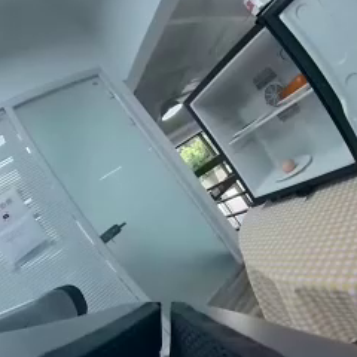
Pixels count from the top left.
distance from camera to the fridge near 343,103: 1.4 ft
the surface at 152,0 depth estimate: 4.8 ft
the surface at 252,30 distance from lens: 1.7 ft
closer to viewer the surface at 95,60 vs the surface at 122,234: The surface at 122,234
